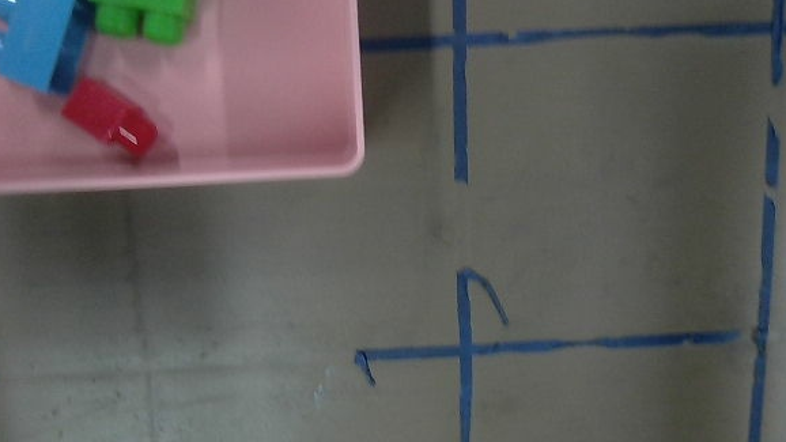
If this photo were mirrored side-to-side, on which side of centre would the blue block at column 49, row 12 be: left or right? Answer: Right
Is the red block at column 101, row 110 lost if only the right half of the frame is kept? Answer: Yes
